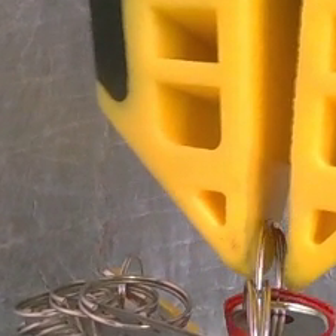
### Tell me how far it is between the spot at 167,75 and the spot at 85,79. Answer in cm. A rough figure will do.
Just about 26cm.

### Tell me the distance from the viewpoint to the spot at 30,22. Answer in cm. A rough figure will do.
Estimated at 36cm.

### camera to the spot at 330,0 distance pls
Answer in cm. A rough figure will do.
7cm.

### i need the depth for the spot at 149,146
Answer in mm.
Around 94mm.

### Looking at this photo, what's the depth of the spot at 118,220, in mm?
Its depth is about 292mm.

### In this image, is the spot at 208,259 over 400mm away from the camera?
nope

